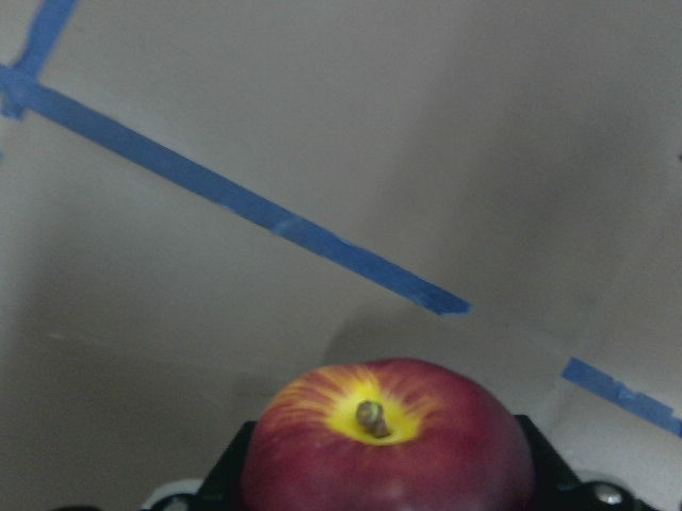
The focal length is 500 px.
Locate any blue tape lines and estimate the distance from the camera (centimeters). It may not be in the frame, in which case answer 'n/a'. (246, 203), 16.5 cm
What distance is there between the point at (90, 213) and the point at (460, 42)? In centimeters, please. 13.4 cm
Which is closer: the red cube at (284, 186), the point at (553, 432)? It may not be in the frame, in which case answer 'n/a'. n/a
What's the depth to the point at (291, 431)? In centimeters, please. 13.0 cm
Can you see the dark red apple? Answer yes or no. yes
